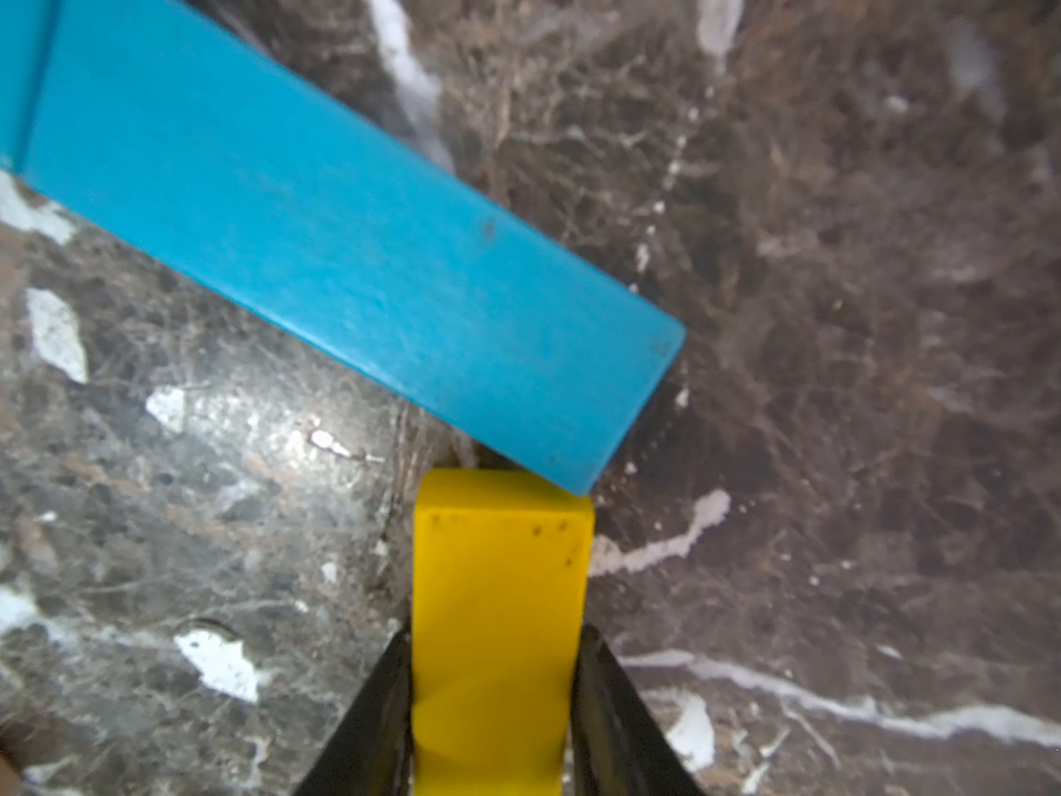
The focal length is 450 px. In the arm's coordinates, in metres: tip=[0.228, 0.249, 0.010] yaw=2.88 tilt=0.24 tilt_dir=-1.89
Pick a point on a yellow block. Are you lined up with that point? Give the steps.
Yellow block: at (500, 529)
Going straight down, the gripper lands at: (496, 653)
Gap right in the picture: about 0.001 m
Gap up in the picture: about 0.034 m
Picture right, in the arm's axes = (cos(yaw), sin(yaw)) = (cos(2.88), sin(2.88)) = (-0.966, 0.259)
Picture up, in the arm's axes = (-sin(yaw), cos(yaw)) = (-0.259, -0.966)
Move = gap right * picture right + gap up * picture up = 0.001 * (-0.966, 0.259) + 0.034 * (-0.259, -0.966) = (-0.010, -0.033) m
Target = tip + move = (0.228, 0.249) + (-0.010, -0.033) = (0.218, 0.216) m
Distance to move = sqrt((-0.010)^2 + (-0.033)^2) = 0.034 m
Lined up (within 0.02 m)? 0.034 >= 0.02, so no
